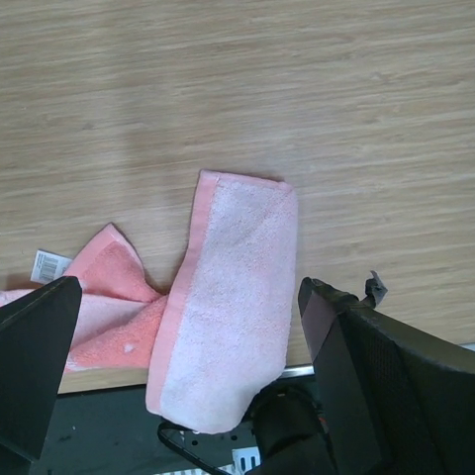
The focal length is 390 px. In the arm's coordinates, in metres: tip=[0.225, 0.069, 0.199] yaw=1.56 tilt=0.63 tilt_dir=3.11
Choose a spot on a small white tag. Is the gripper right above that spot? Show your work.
Small white tag: at (48, 267)
Where the gripper would land: (188, 204)
Offset right in the image ≈ -0.123 m
Offset up in the image ≈ -0.056 m
Image right, in the arm's axes = (cos(yaw), sin(yaw)) = (cos(1.56), sin(1.56)) = (0.011, 1.000)
Image up, in the arm's axes = (-sin(yaw), cos(yaw)) = (-1.000, 0.011)
Move = offset right × image right + offset up × image up = -0.123 × (0.011, 1.000) + (-0.056) × (-1.000, 0.011) = (0.055, -0.124) m
New position = tip + move = (0.225, 0.069) + (0.055, -0.124) = (0.280, -0.055) m
Distance to move = √(0.055² + (-0.124)²) = 0.136 m
Lined up (within 0.02 m)? 0.136 ≥ 0.02, so no
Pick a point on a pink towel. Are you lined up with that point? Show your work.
Pink towel: at (218, 348)
Where the gripper would land: (188, 204)
Offset right in the image ≈ 0.025 m
Offset up in the image ≈ -0.114 m
Image right, in the arm's axes = (cos(yaw), sin(yaw)) = (cos(1.56), sin(1.56)) = (0.011, 1.000)
Image up, in the arm's axes = (-sin(yaw), cos(yaw)) = (-1.000, 0.011)
Move = offset right × image right + offset up × image up = 0.025 × (0.011, 1.000) + (-0.114) × (-1.000, 0.011) = (0.114, 0.024) m
New position = tip + move = (0.225, 0.069) + (0.114, 0.024) = (0.339, 0.093) m
Distance to move = √(0.114² + 0.024²) = 0.116 m
Lined up (within 0.02 m)? 0.116 ≥ 0.02, so no
